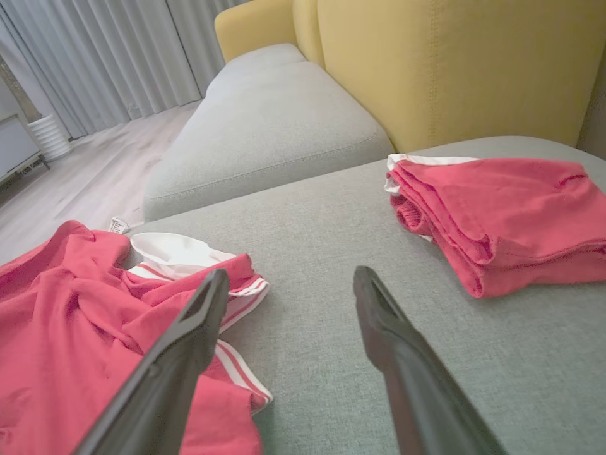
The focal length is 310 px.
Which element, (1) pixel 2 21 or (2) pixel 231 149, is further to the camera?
(1) pixel 2 21

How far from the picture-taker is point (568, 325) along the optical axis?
200mm

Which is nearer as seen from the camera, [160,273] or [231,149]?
[160,273]

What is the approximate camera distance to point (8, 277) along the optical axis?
0.327m

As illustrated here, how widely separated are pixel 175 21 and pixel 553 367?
4.020 metres

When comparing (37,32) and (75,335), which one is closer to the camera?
(75,335)

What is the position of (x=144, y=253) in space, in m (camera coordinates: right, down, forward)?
(-0.156, 0.025, 0.297)

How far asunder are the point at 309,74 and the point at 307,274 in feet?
3.510

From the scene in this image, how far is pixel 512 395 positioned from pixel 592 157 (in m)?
0.369

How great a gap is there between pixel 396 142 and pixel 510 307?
515 mm

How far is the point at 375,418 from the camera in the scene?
0.177 m

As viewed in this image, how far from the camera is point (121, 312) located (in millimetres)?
242

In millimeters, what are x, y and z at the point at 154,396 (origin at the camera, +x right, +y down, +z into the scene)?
(-31, 36, 61)

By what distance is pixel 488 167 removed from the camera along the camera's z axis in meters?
0.280

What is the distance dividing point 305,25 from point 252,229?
170.7 cm

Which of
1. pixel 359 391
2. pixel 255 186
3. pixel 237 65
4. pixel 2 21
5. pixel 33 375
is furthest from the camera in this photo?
pixel 2 21

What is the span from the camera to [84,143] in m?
3.276

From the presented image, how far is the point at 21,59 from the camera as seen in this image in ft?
9.911

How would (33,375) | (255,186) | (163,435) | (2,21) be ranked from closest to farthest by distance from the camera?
(163,435), (33,375), (255,186), (2,21)

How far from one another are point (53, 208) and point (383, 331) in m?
2.335

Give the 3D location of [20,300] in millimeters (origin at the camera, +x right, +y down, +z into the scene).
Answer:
(-289, 74, 292)

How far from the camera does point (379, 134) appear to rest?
67.0cm

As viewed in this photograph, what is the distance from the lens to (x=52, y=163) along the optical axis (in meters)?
2.902
